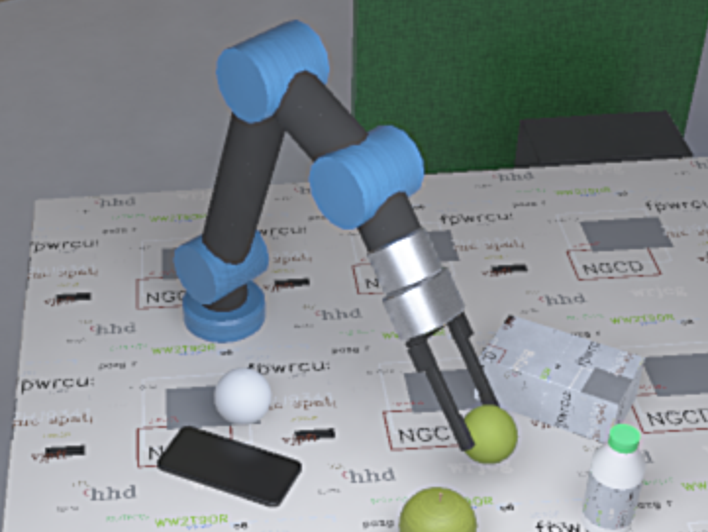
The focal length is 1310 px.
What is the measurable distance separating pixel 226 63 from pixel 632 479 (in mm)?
593

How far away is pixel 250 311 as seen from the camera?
5.382 feet

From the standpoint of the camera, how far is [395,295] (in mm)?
1349

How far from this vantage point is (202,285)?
5.244ft

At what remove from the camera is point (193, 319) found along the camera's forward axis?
1.633 metres

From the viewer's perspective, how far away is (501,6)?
2.827 metres

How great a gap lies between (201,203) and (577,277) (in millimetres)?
538

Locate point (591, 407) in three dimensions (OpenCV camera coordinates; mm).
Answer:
(265, 159, 1495)

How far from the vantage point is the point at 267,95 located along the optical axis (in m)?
1.343

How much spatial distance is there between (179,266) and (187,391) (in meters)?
0.160

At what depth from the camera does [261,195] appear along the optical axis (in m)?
1.507

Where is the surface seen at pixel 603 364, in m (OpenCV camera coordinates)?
(0.283, 0.113, 1.529)

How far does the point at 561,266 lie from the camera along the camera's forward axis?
178.6 centimetres

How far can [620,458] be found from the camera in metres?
1.345

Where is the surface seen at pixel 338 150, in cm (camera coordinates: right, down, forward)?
(-1.7, -11.7, 135.2)
